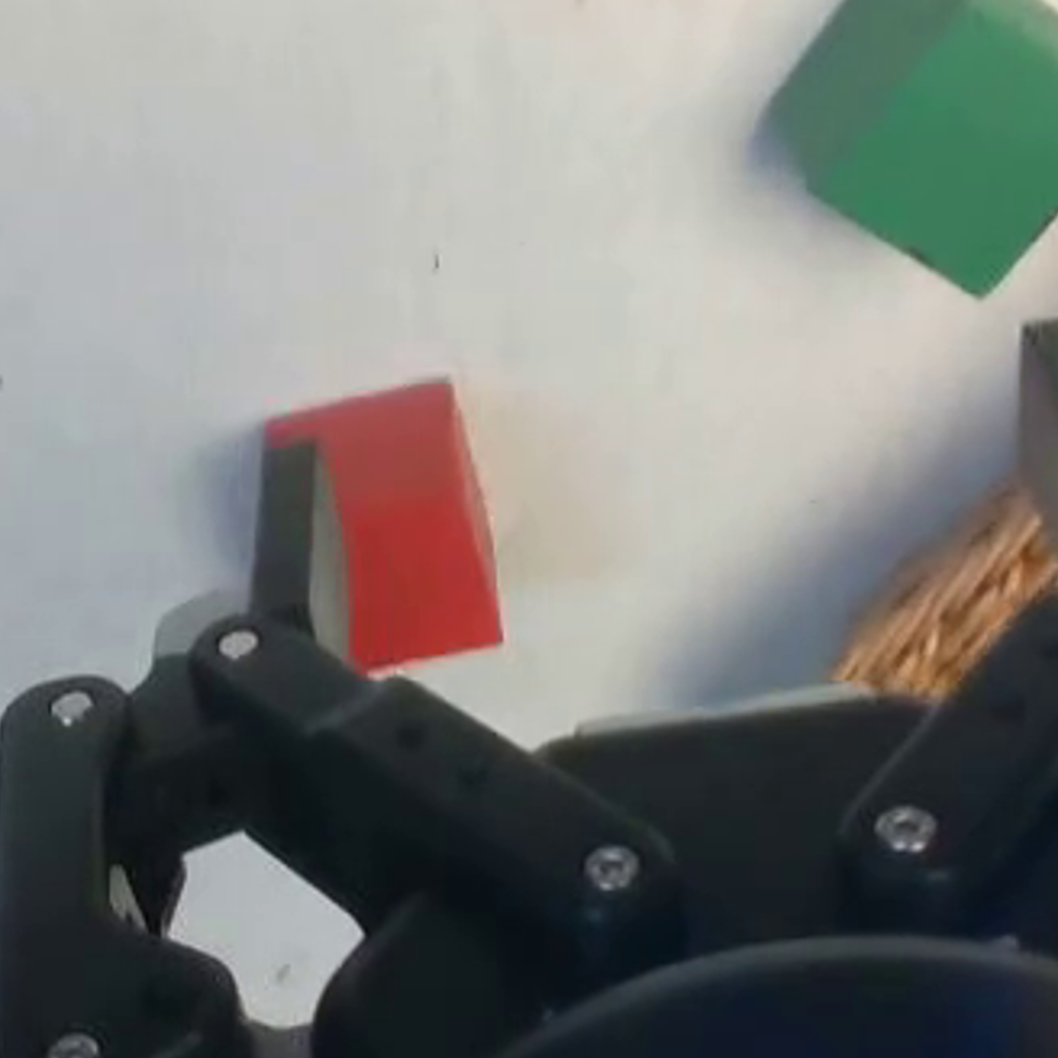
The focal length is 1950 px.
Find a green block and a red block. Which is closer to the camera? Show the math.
Green block: at (949, 108), depth ~ 40.2 cm
Red block: at (417, 543), depth ~ 46.4 cm
Compare the depths: 40.2 < 46.4
Closer to the camera: green block
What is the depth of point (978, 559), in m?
0.462
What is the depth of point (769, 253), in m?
0.475
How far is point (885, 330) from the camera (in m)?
0.489
